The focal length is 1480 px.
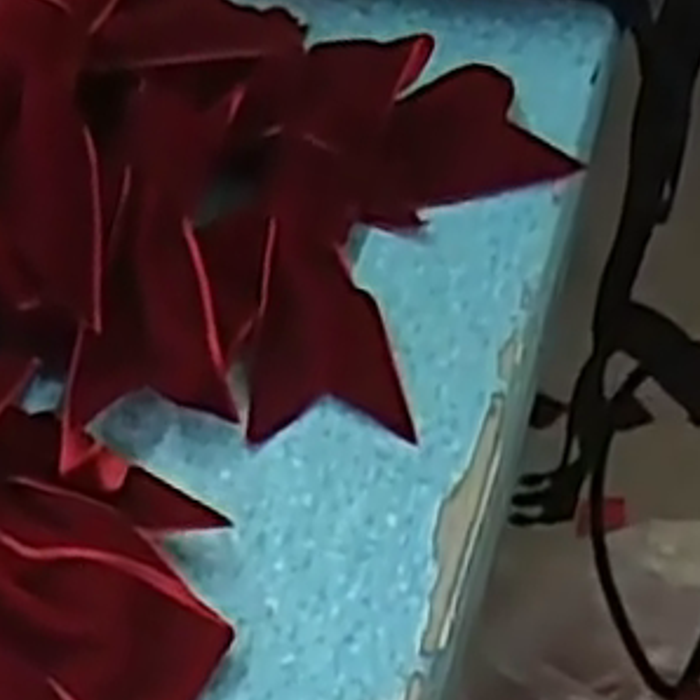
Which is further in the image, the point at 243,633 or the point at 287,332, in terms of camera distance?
the point at 287,332

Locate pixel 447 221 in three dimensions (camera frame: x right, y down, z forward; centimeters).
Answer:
(2.7, -3.5, 40.6)

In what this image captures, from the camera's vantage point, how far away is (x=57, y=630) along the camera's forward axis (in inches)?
12.50

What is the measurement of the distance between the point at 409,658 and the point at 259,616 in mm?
35

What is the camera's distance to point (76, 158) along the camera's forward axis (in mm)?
344

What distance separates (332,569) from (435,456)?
40 millimetres

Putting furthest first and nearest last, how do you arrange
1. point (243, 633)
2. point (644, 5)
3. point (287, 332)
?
point (644, 5)
point (287, 332)
point (243, 633)

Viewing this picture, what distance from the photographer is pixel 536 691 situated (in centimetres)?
81.3

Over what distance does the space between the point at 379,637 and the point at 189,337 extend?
84mm

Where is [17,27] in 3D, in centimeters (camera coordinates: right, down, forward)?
(-8.0, -7.8, 34.9)

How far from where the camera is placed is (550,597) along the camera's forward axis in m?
0.896

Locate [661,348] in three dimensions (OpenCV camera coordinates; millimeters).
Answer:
(121, -1, 586)

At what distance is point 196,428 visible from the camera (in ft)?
1.193

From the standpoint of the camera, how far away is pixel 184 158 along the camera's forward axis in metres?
0.376

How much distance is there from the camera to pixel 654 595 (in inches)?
36.43

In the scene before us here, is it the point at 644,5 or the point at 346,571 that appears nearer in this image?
the point at 346,571

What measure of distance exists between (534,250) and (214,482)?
0.363 feet

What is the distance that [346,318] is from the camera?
14.87 inches

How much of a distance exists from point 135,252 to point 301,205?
62mm

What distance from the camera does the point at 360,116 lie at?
1.327 feet

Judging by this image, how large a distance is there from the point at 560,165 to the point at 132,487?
0.156 metres

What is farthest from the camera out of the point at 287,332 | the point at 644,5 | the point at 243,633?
the point at 644,5
